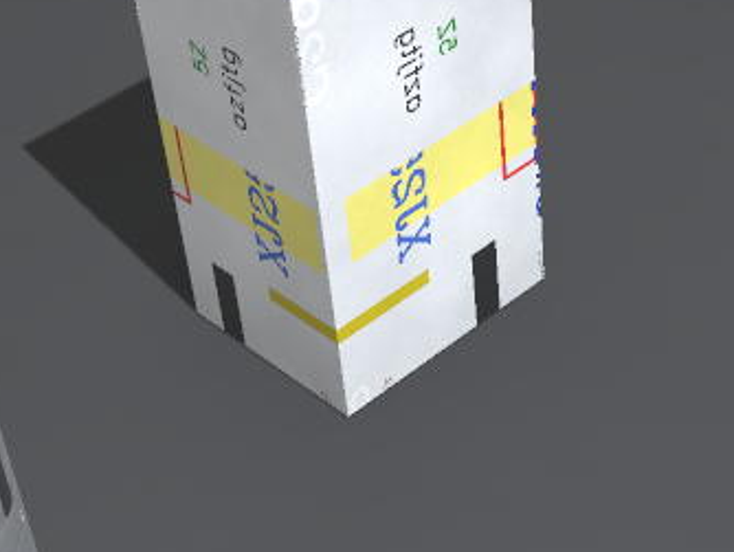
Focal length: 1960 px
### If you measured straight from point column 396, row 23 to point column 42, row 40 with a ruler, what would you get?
23.6 centimetres

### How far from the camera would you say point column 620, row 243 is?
54.8 centimetres

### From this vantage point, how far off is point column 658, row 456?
48.3 centimetres

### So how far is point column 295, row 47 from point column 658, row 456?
13.9 centimetres

